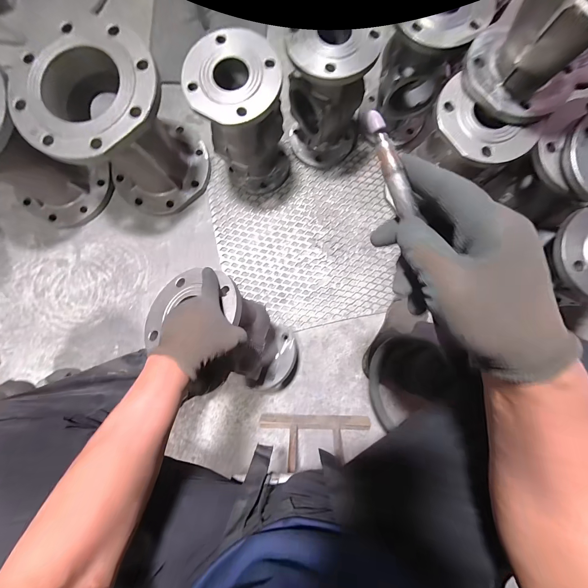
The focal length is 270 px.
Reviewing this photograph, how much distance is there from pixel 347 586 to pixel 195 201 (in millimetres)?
819

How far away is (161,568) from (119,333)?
625mm

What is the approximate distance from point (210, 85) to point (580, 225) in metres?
0.68

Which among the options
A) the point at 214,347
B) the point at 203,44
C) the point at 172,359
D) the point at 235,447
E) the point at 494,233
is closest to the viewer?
the point at 494,233

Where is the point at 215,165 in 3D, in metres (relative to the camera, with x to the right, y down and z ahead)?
(-0.232, -0.381, 0.784)

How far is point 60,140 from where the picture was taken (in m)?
0.50

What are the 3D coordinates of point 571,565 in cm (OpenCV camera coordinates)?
(19.1, 18.8, 18.3)

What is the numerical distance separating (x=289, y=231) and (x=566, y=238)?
1.885 feet

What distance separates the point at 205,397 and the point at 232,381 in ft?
0.31

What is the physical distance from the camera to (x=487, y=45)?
1.448ft

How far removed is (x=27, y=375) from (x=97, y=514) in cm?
80.7

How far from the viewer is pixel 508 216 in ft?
0.53

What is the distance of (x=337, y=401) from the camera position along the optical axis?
734mm

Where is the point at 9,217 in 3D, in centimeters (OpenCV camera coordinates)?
(-84.9, -22.9, 79.1)

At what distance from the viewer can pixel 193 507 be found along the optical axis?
355mm

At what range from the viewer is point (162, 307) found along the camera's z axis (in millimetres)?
482

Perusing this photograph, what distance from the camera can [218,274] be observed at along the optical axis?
0.47 metres

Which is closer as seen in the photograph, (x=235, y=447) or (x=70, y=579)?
(x=70, y=579)

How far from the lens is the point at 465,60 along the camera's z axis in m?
0.45

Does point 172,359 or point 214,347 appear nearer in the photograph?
point 172,359

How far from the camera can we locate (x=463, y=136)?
45.4cm

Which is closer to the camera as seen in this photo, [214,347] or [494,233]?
[494,233]

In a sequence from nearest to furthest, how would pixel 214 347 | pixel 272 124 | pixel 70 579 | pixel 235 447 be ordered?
pixel 70 579 → pixel 214 347 → pixel 272 124 → pixel 235 447
